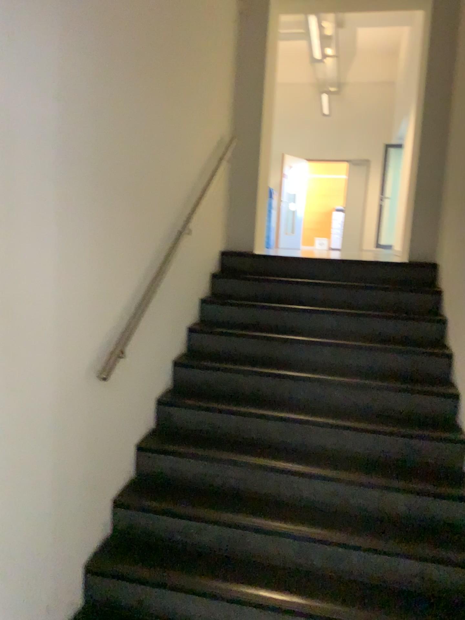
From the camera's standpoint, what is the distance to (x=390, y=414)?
2869 mm

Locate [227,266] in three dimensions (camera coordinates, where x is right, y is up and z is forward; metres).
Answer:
(-0.03, 0.29, 4.02)

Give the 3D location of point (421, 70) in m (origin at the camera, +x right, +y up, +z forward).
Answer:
(1.46, 1.79, 3.97)

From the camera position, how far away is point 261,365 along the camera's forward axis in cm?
322

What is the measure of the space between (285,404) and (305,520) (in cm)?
70

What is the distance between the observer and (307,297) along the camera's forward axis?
3.75m

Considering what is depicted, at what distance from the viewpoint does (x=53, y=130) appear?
1692 millimetres

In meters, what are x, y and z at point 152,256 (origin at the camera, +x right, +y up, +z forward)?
(-0.40, 0.24, 2.64)

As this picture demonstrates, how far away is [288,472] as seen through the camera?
8.54 feet

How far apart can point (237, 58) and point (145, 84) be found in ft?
6.80

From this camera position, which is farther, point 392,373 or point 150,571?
point 392,373

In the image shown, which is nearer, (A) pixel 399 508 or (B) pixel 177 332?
(A) pixel 399 508

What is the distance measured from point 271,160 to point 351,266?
4.47 feet

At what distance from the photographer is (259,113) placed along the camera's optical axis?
444 cm

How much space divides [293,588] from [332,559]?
0.22 m

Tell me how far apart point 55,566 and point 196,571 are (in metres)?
0.60

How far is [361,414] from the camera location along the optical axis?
9.47 feet

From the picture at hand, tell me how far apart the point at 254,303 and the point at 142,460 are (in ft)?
4.82

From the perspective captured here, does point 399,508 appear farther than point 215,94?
No

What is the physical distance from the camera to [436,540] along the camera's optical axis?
225cm

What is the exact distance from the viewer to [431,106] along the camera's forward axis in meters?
3.95

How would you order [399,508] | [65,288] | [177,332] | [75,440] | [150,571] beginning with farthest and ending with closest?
[177,332]
[399,508]
[150,571]
[75,440]
[65,288]

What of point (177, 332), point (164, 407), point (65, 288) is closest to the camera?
point (65, 288)
